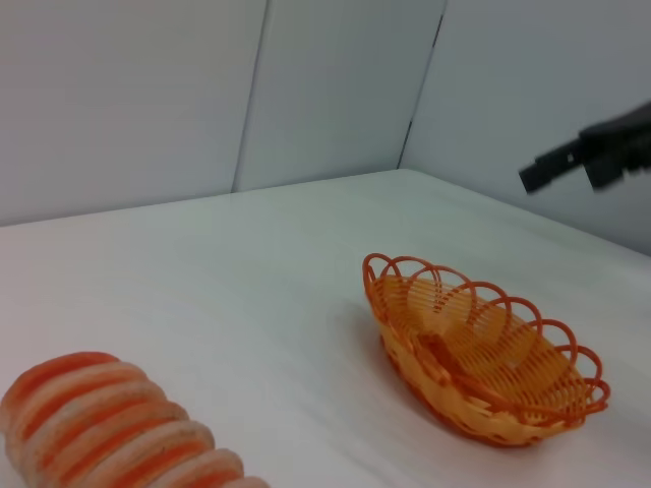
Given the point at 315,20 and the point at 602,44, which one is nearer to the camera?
the point at 315,20

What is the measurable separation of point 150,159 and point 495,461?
34.5cm

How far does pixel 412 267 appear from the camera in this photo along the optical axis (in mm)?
525

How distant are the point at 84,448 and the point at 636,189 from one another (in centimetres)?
70.4

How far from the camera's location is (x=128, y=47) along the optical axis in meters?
0.45

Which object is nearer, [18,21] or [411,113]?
[18,21]

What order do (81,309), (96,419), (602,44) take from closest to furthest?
1. (96,419)
2. (81,309)
3. (602,44)

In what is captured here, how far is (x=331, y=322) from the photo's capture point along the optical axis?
1.334 ft

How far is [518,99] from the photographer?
2.580 feet

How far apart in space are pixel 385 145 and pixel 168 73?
1.293 feet

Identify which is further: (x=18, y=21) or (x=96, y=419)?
(x=18, y=21)

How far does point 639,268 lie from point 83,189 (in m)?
0.56

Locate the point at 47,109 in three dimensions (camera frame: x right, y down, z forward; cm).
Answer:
(-18.1, -9.2, 41.7)

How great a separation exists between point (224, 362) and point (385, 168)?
0.55 meters

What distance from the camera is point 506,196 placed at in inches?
32.23

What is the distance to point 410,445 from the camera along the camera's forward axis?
30.9cm

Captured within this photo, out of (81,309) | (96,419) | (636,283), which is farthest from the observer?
(636,283)

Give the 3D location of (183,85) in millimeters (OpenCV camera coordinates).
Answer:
(-109, -130, 501)

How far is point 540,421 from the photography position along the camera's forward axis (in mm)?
305

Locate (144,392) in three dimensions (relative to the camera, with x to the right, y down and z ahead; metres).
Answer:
(-0.067, 0.056, 0.240)

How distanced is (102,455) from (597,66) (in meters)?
0.71

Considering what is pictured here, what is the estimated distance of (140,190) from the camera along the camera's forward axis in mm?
510

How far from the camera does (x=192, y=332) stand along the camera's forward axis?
0.36 meters
